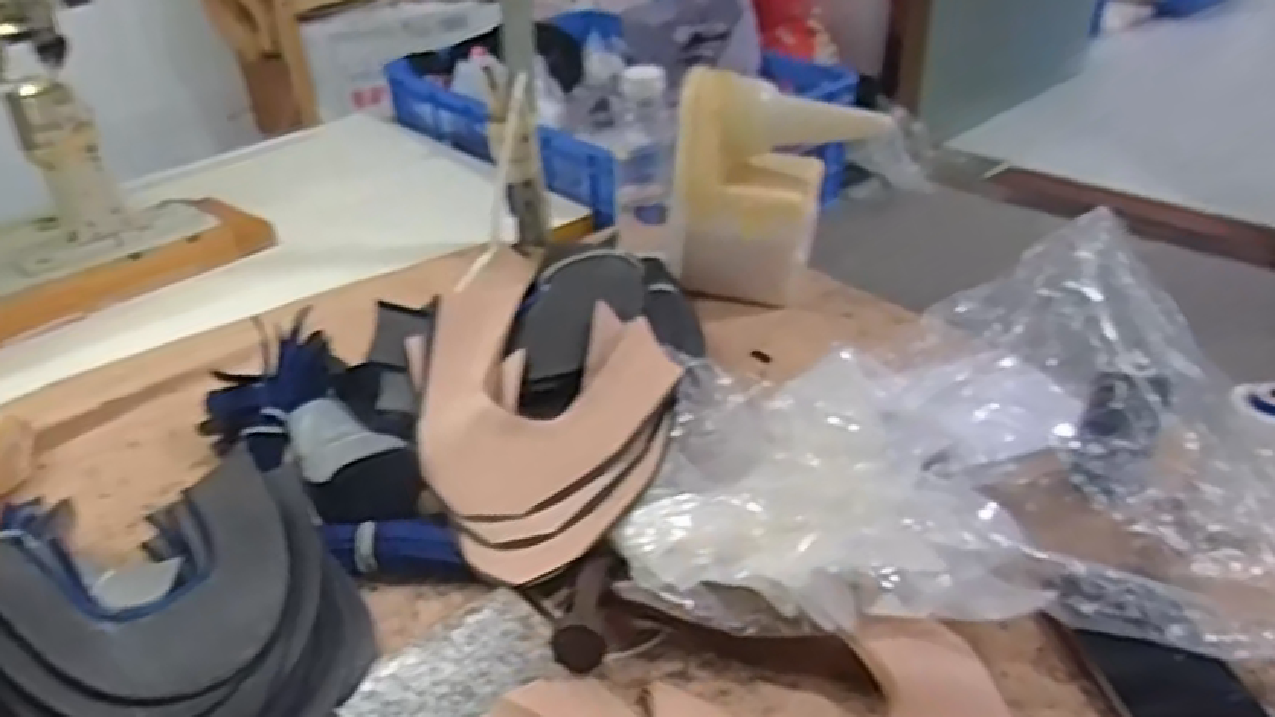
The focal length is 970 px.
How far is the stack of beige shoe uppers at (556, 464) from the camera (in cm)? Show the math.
Edge pixels: (516, 252), (516, 588)
True size: about 25.7 cm
Apparent size = 588 - 252 = 336 px
Distance from the camera = focal length * true size / apparent size = 970 * 25.7 / 336 = 74.2 cm
